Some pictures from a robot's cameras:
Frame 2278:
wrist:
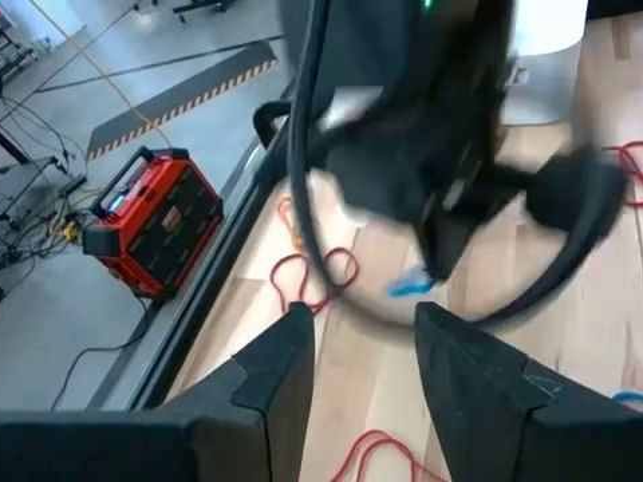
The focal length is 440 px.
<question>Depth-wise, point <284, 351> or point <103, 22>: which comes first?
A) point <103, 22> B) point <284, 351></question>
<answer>B)</answer>
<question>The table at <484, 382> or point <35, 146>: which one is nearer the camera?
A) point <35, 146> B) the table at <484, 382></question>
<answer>B)</answer>
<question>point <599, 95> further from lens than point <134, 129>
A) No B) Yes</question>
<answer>A)</answer>
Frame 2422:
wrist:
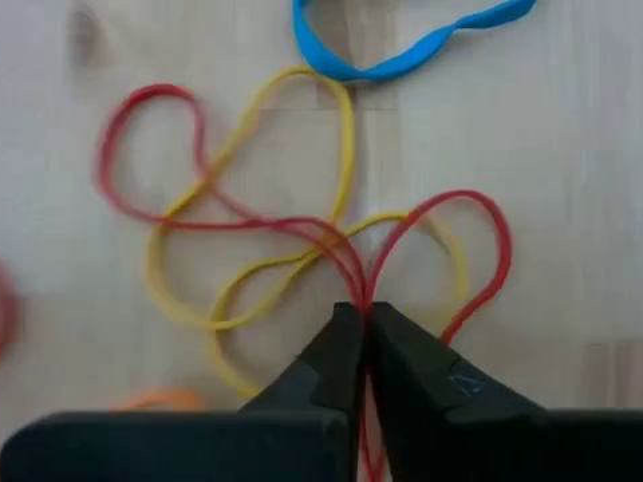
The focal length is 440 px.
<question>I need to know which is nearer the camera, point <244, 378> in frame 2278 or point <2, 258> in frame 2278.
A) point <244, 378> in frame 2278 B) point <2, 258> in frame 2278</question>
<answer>A)</answer>
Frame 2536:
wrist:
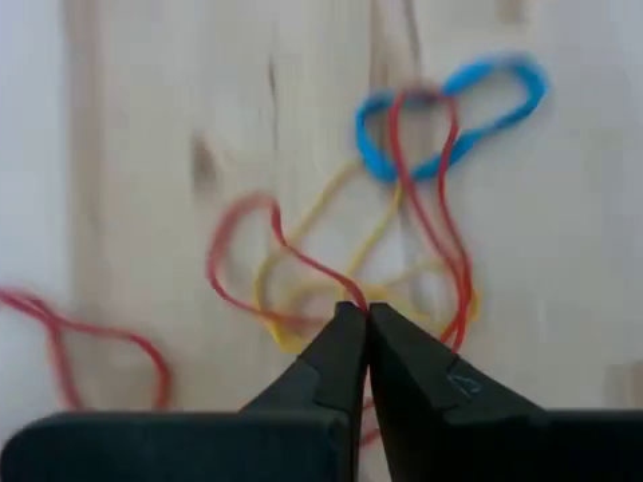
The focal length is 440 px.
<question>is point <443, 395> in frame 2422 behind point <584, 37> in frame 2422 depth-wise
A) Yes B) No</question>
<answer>B)</answer>
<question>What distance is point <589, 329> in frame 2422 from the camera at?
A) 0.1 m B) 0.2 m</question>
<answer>A)</answer>
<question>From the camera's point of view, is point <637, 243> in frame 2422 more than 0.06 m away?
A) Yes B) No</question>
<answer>A)</answer>
